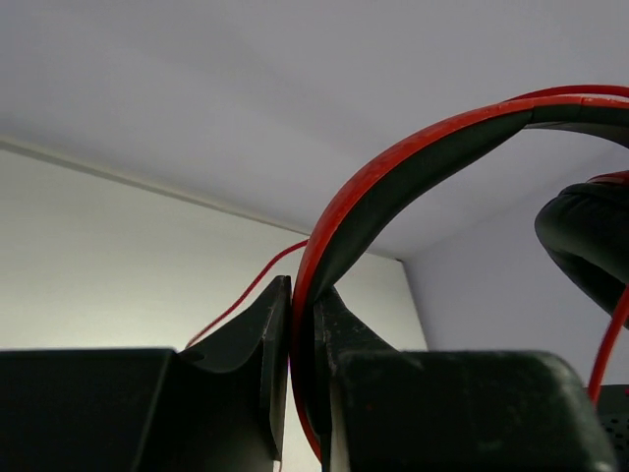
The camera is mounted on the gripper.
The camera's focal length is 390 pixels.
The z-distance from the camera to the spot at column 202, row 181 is 64 centimetres.
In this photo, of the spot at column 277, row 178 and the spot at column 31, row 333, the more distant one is the spot at column 277, row 178.
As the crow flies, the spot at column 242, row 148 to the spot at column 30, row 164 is 28 centimetres.
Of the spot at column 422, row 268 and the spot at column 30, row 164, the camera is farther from the spot at column 422, row 268.
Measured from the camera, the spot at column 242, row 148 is 60 centimetres away.
